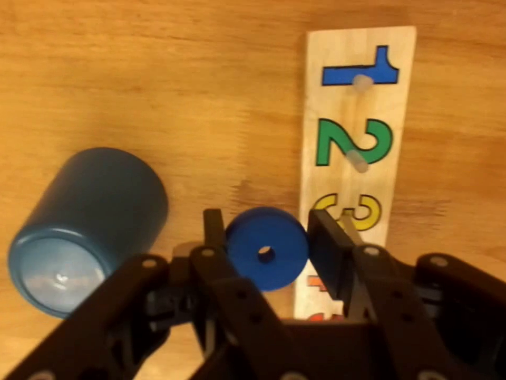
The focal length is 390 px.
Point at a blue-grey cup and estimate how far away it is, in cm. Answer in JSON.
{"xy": [89, 206], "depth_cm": 19.2}
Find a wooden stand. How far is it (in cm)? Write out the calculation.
Position in the image: (348, 106)
Edges: (350, 216), (362, 29)
Apparent span = √((362 - 350)² + (216 - 29)²) = 187 px
True span ≈ 11.0 cm
Distance = focal length × true span / apparent span = 390 × 11.0 / 187 = 22.9 cm
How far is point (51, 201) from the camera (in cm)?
19.2
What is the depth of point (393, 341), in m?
0.081
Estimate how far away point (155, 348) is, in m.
0.116
